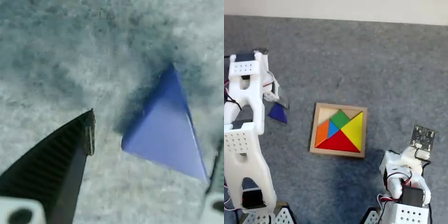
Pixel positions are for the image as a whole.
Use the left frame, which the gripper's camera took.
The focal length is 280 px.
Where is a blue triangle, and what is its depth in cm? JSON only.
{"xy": [164, 130], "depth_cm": 12.1}
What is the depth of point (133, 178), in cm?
15.2
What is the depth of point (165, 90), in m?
0.116
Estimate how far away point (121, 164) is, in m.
0.147
